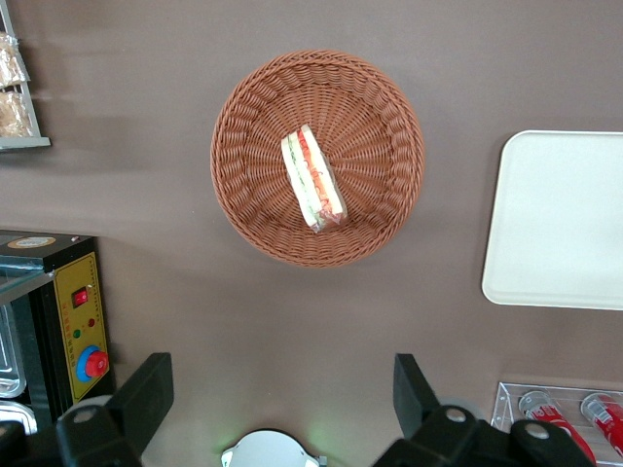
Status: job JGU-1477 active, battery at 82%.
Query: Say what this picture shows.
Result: A wrapped sandwich lies in a round wicker basket on a grey surface, with a white tray, a black and yellow appliance and red cans around it.
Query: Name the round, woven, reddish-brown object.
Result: A wicker basket
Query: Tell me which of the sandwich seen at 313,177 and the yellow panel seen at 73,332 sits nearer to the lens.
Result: the sandwich
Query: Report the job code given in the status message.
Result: The job code is JGU-1477.
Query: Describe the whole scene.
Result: A grey-brown surface is seen from above, with a wrapped sandwich in a wicker basket near the top and a white tray to its right. A black appliance with a yellow control panel stands on the left, and red cans sit in a clear container at the lower right. Two dark gripper fingers reach in from the bottom edge, with a white rounded object between them.
